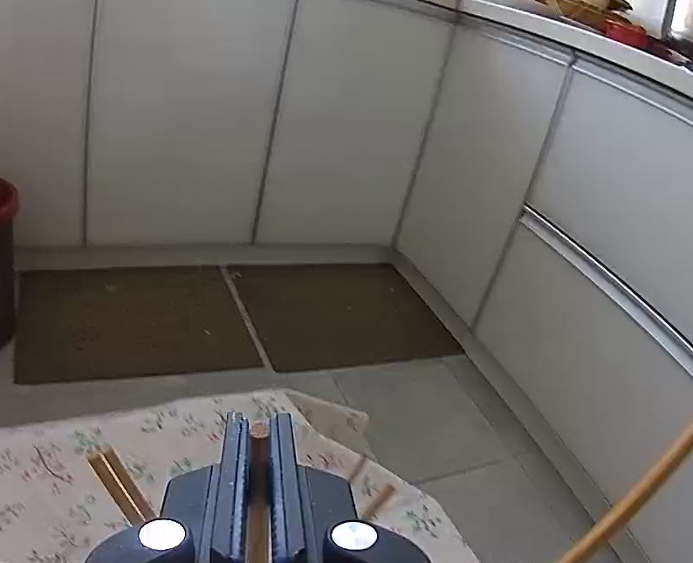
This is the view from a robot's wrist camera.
pixel [105, 327] z distance from camera (millimeters): 1028
pixel [84, 191] range from camera (millimeters): 1037
range pixel [84, 191] to pixel [142, 348] (millimeters): 364
depth reading for pixel [246, 218] (millimeters): 1252
pixel [355, 284] camera depth (millimeters): 1418
distance pixel [652, 229] to pixel [246, 218] (millimeters): 881
3D dist pixel [105, 327] to pixel [355, 284] (millimeters): 655
